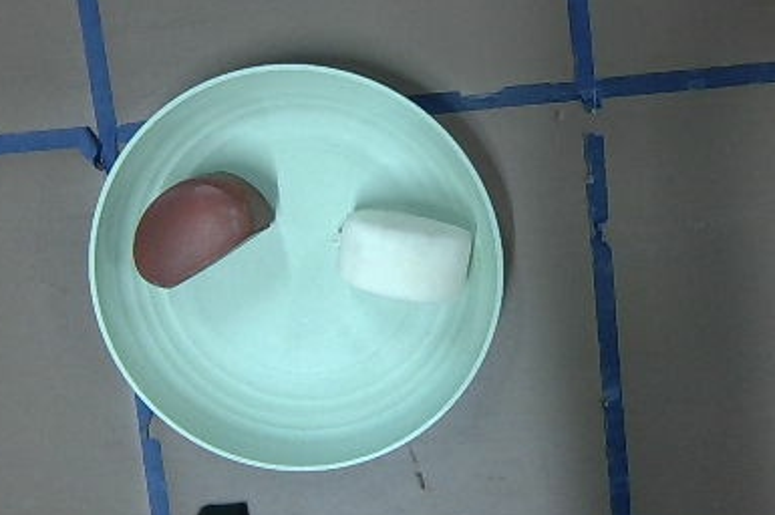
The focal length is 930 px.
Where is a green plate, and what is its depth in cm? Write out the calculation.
Location: (272, 363)
Edges: (89, 267), (502, 267)
Apparent size = 502 - 89 = 413 px
Actual size ~ 20.0 cm
Distance = focal length * actual size / apparent size = 930 * 20.0 / 413 = 45.0 cm
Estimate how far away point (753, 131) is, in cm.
46.5
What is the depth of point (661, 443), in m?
0.487
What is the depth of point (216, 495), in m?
0.496
